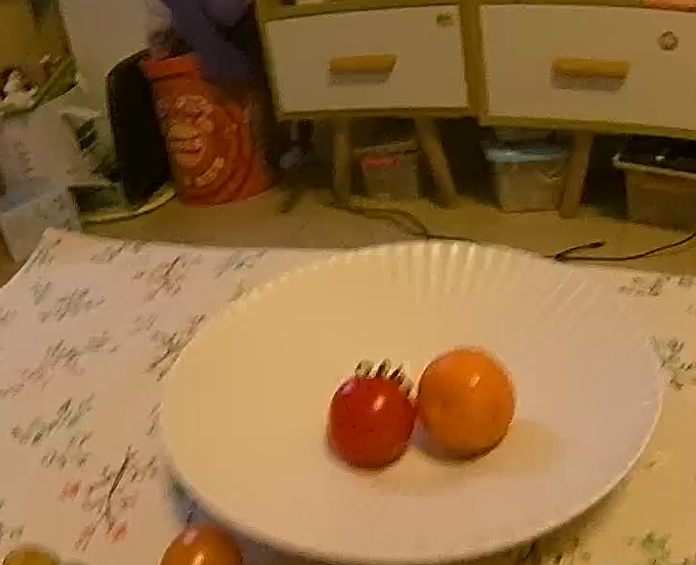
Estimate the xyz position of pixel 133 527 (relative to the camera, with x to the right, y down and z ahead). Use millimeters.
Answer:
(-96, 105, 289)

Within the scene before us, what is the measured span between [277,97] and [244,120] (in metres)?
0.181

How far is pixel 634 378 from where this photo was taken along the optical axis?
271 millimetres

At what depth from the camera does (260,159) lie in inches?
59.39

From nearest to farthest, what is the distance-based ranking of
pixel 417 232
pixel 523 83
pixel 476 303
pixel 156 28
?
1. pixel 476 303
2. pixel 523 83
3. pixel 417 232
4. pixel 156 28

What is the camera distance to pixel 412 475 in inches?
11.14

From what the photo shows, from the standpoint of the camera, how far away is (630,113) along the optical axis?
1056 millimetres

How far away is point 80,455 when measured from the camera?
33.6cm

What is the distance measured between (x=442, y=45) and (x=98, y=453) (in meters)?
0.975

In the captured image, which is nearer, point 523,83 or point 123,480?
point 123,480

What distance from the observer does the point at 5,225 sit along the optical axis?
1441 millimetres

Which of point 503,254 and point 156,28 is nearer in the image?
point 503,254

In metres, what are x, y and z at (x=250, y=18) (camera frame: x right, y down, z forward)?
(-0.189, -0.522, 1.311)

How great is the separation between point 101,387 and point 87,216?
1293 mm

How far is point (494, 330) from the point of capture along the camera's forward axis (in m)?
0.338

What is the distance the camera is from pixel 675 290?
0.377 m

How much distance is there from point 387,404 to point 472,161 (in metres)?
1.083

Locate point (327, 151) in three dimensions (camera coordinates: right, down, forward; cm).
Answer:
(-4.2, -26.5, 141.1)

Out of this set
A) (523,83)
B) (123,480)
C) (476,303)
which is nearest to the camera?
(123,480)

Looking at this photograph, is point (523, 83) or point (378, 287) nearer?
point (378, 287)

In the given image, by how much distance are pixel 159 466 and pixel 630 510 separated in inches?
8.37

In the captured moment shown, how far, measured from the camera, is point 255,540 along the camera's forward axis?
0.892 feet

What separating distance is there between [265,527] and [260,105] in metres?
1.347
